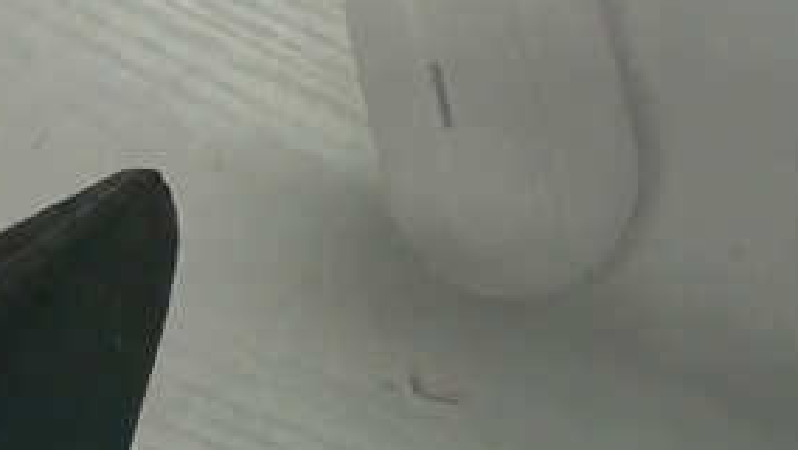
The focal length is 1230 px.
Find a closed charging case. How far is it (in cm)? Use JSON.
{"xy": [493, 80], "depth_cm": 18.5}
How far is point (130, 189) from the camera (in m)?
0.14
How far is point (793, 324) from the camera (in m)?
0.21
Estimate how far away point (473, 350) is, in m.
0.20
